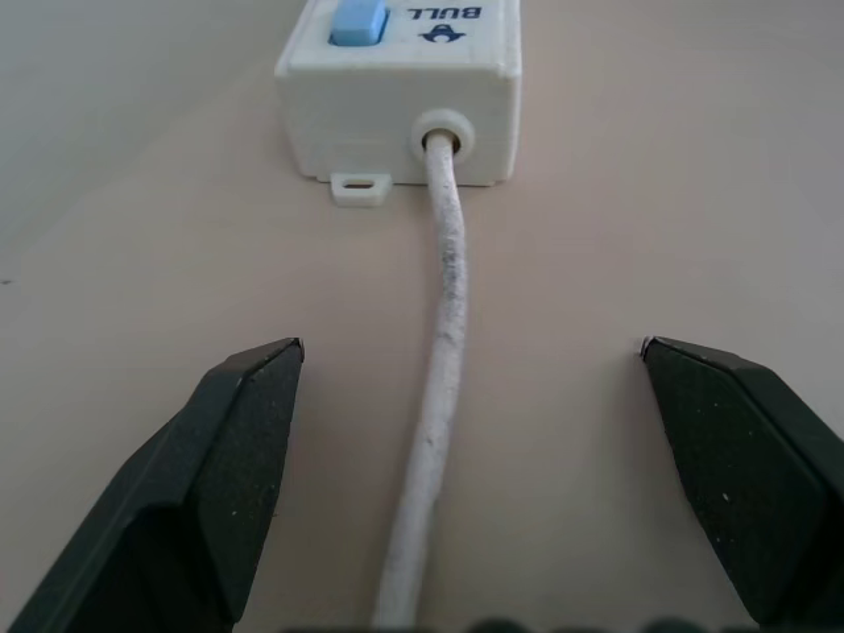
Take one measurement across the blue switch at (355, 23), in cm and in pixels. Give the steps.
Real size ≈ 1.2 cm
Opposite edges: (332, 23), (385, 23)
Size in the image = 385 - 332 = 53 px
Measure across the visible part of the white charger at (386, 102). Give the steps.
Real size ≈ 5.2 cm
Opposite edges: (284, 102), (520, 102)
Size in the image = 520 - 284 = 236 px
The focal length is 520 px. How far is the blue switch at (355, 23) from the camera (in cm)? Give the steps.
Depth = focal length × real size / size in the image = 520 × 1.2 / 53 = 11.8 cm
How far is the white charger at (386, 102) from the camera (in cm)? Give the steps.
Depth = focal length × real size / size in the image = 520 × 5.2 / 236 = 11.5 cm
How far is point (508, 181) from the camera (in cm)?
12.9
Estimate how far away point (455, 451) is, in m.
0.089
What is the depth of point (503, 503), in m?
0.086
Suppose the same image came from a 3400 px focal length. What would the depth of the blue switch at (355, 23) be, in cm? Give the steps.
Depth = focal length × real size / size in the image = 3400 × 1.2 / 53 = 77.0 cm
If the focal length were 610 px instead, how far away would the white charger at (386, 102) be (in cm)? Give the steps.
Depth = focal length × real size / size in the image = 610 × 5.2 / 236 = 13.4 cm
